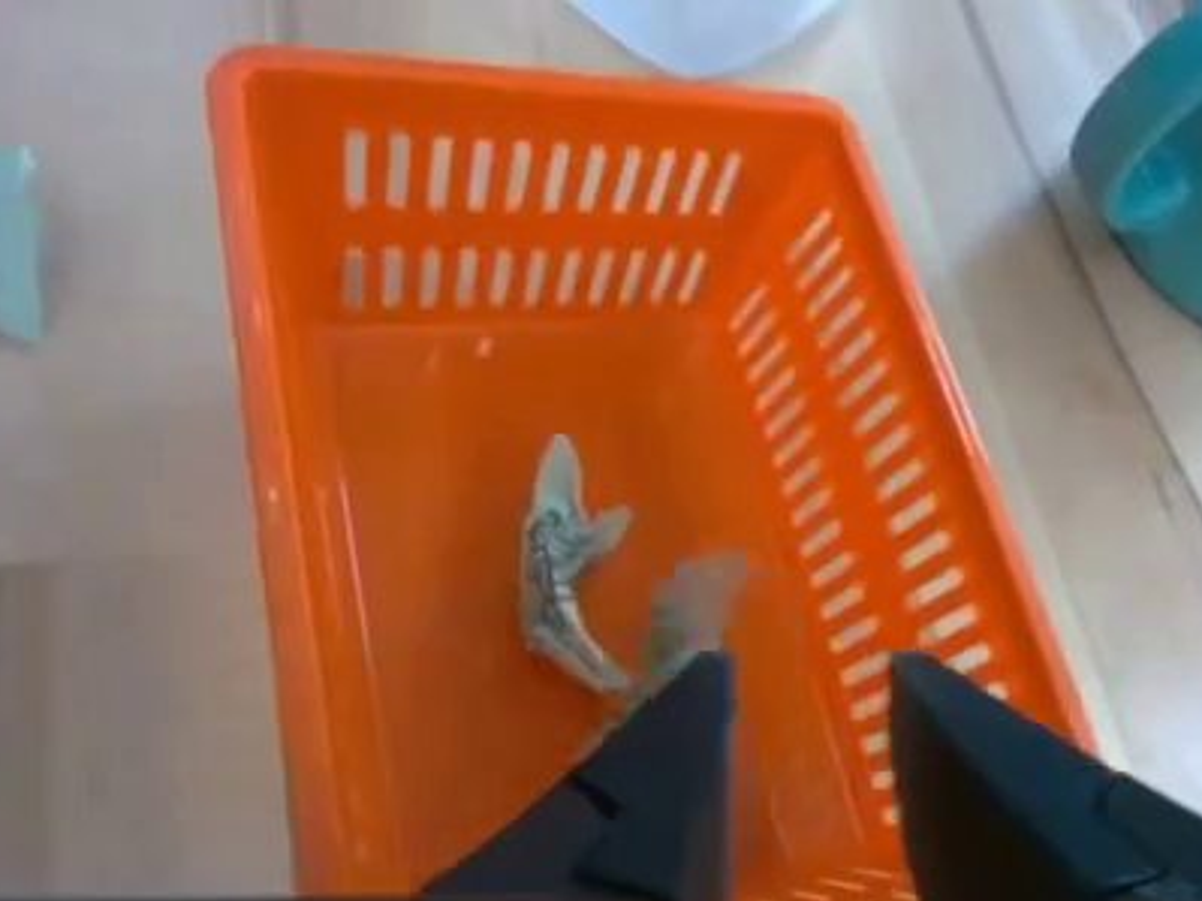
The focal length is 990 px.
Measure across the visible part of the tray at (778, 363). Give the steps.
True size ≈ 11.3 cm
Edge pixels: (263, 570), (1000, 485)
Size in pixels = √((1000 - 263)² + (570 - 485)²) = 742 px
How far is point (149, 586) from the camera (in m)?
0.16
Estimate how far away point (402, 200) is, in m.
0.17
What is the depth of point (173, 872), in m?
0.15
